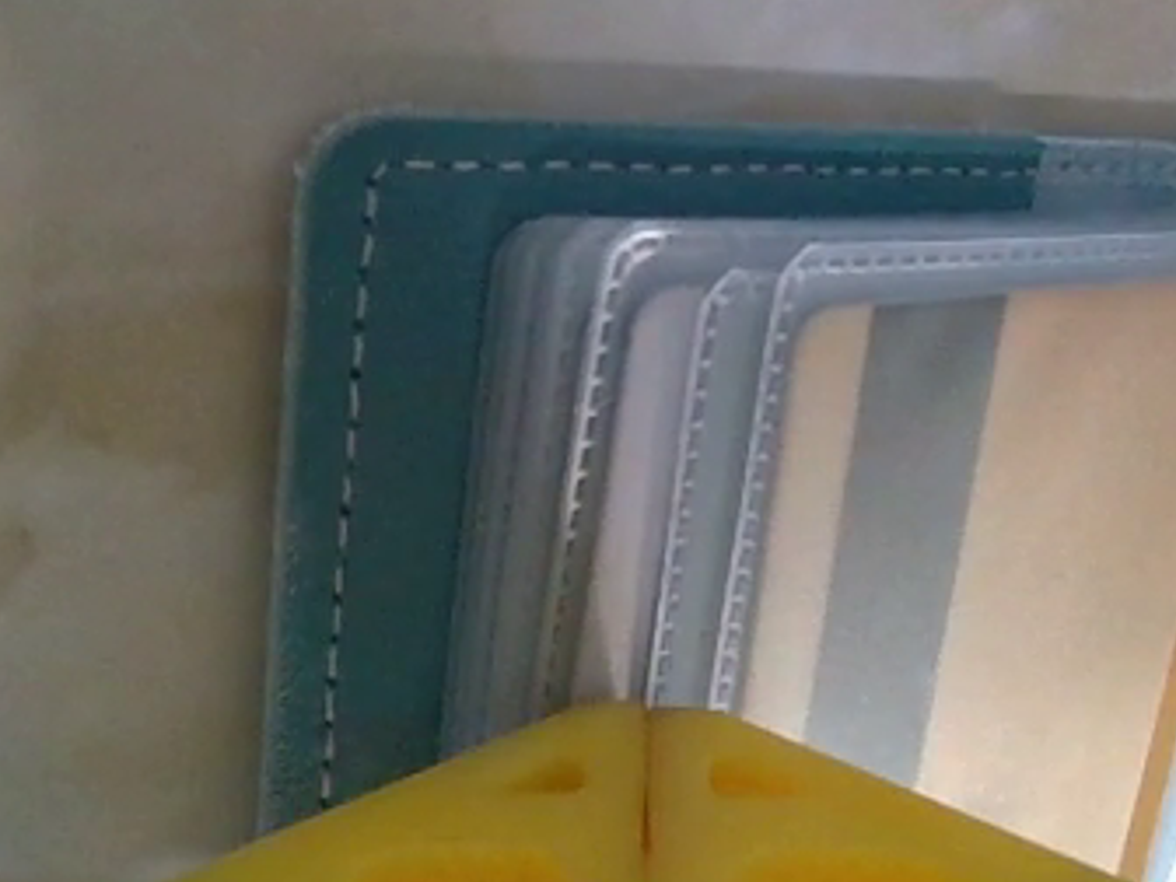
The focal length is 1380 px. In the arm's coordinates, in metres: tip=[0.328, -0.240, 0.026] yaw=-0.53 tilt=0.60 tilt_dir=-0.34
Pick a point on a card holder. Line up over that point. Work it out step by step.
Card holder: pixel (372, 474)
Where the gripper would land: (554, 683)
Offset right in the picture ≈ -0.014 m
Offset up in the picture ≈ 0.023 m
Picture right, in the arm's axes = (cos(yaw), sin(yaw)) = (cos(-0.53), sin(-0.53)) = (0.863, -0.506)
Picture up, in the arm's axes = (-sin(yaw), cos(yaw)) = (0.506, 0.863)
Move = offset right × picture right + offset up × picture up = -0.014 × (0.863, -0.506) + 0.023 × (0.506, 0.863) = (0.000, 0.027) m
Target = tip + move = (0.328, -0.240) + (0.000, 0.027) = (0.328, -0.213) m
Length of the move = √(0.000² + 0.027²) = 0.027 m
Already lined up (within 0.02 m)? 0.027 ≥ 0.02, so no
